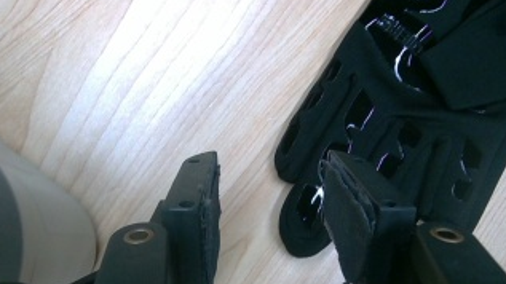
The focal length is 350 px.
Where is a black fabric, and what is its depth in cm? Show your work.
Pixel: (428, 93)
Edge pixels: (331, 62), (504, 163)
Size in the image = √((504 - 331)² + (163 - 62)²) = 200 px
Physical size ≈ 9.4 cm
Depth = focal length · physical size / size in the image = 350 · 9.4 / 200 = 16.4 cm
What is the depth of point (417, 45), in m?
0.162
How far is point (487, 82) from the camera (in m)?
0.162
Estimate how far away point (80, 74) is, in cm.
16.9
